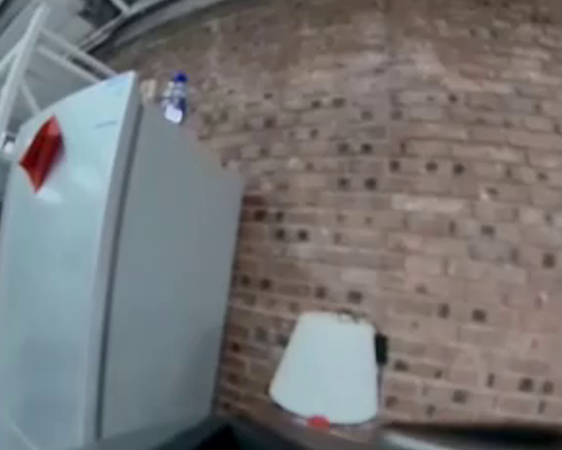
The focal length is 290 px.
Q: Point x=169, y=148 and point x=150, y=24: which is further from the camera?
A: point x=150, y=24
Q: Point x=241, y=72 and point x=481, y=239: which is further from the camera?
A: point x=241, y=72
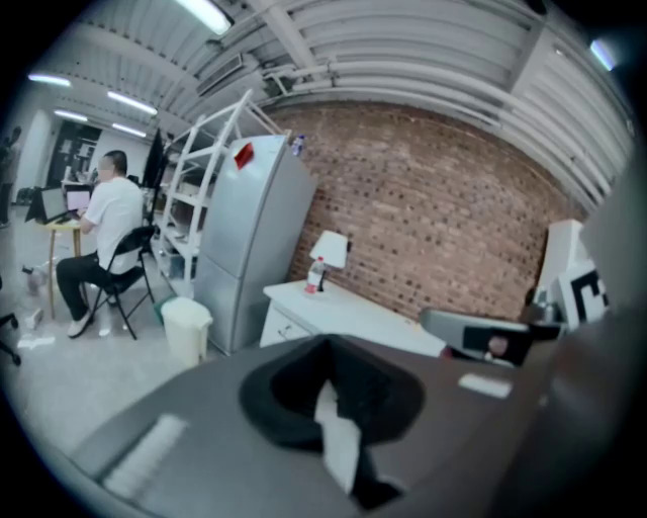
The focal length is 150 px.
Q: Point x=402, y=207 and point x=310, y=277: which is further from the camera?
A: point x=402, y=207
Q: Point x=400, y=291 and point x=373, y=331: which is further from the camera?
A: point x=400, y=291
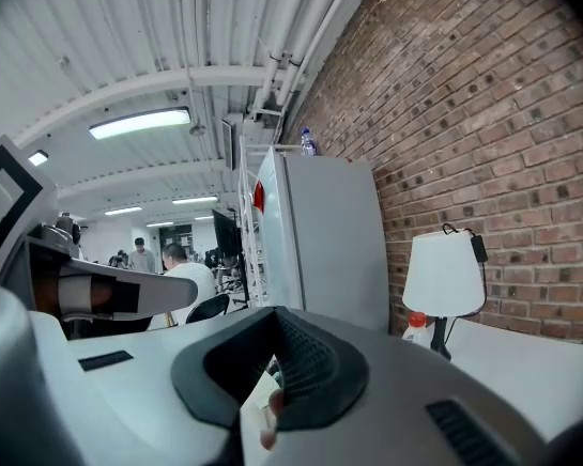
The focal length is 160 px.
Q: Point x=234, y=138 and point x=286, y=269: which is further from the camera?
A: point x=234, y=138
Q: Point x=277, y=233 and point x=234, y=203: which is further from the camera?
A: point x=234, y=203
